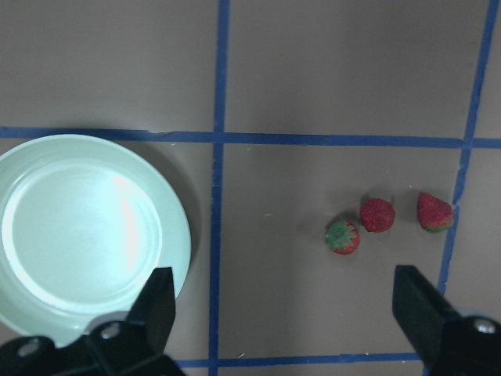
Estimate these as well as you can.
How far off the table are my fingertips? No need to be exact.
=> ~0.19 m
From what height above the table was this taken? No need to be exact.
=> ~0.34 m
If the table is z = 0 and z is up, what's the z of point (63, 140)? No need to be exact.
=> ~0.02 m
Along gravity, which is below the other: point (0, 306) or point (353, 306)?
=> point (353, 306)
